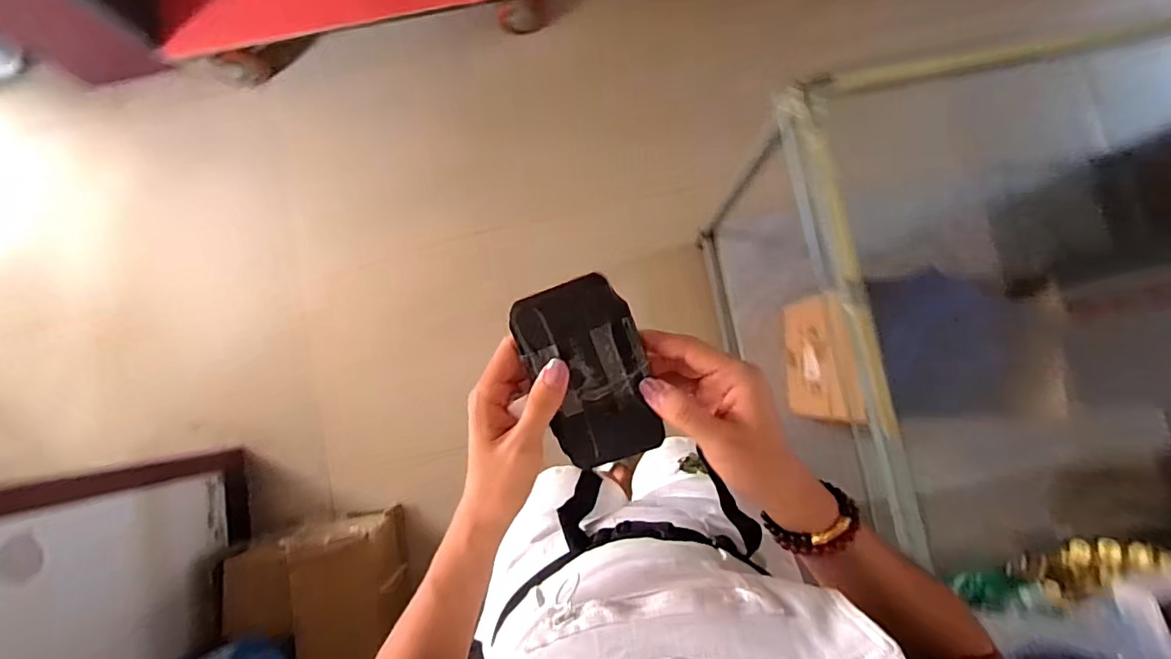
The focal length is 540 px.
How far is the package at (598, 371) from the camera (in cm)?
35.2
